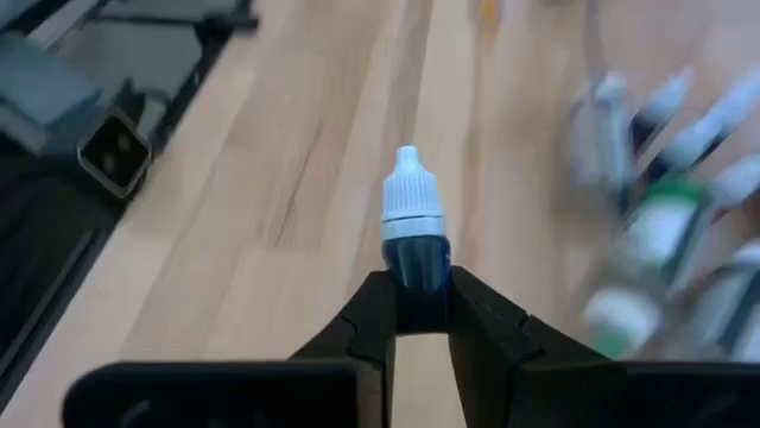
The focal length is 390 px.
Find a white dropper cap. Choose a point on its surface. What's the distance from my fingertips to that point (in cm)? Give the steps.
Where the fingertips would meet: at (418, 283), depth ≈ 10.9 cm
White dropper cap: at (412, 213), depth ≈ 10.0 cm
Ahead = object depth - fingertip depth = 10.0 - 10.9 = -0.9 cm
Right of the fingertips ≈ -0.2 cm
Down from the fingertips ≈ -2.0 cm
Total distance = sqrt(ahead^2 + right^2 + down^2) = sqrt((-0.9)^2 + (-0.2)^2 + (-2.0)^2) = 2.2 cm
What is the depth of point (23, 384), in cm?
19.1
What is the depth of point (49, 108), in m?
0.225
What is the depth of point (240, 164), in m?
0.266
